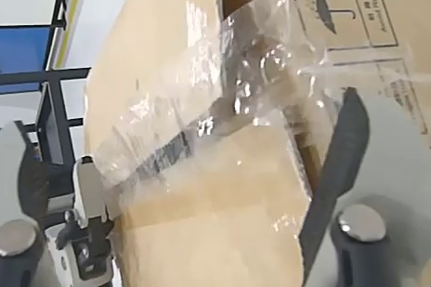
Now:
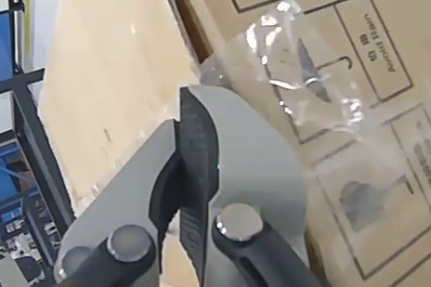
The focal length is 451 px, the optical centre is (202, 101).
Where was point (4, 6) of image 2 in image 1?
[46, 21]
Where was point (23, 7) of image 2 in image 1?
[65, 25]
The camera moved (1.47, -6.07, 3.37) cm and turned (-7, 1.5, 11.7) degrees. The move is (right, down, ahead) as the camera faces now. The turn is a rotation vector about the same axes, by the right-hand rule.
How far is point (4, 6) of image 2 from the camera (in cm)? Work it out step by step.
Match in image 1: (46, 21)
Lens distortion: small
With the camera's turn undone = (46, 21) rotated by (7, -1.5, -11.7) degrees = (9, -2)
Disparity in y = -2 - 6 = -8 px, too small to triangulate
Depth by eye ≈ 353.6 cm
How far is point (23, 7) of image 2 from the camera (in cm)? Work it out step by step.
Match in image 1: (65, 25)
Lens distortion: small
With the camera's turn undone = (65, 25) rotated by (7, -1.5, -11.7) degrees = (30, -2)
Disparity in y = -2 - 7 = -9 px, too small to triangulate
Depth by eye ≈ 359.8 cm
